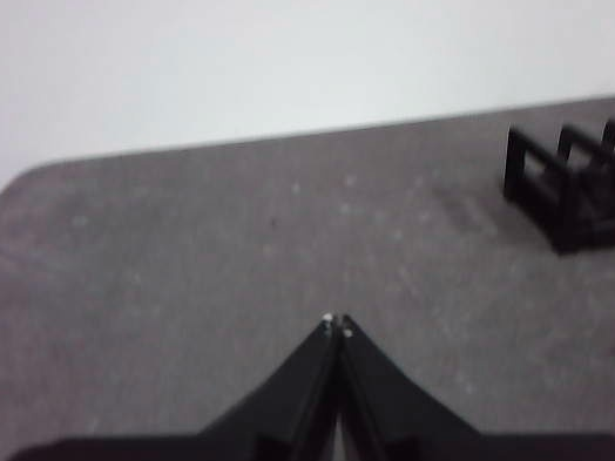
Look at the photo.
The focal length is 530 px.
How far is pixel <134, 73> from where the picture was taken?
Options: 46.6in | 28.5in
28.5in
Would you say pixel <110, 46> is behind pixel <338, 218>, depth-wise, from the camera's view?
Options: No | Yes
Yes
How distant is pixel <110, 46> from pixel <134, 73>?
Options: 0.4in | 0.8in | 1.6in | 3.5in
1.6in
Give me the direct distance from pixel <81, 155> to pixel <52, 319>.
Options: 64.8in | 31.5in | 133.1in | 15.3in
15.3in
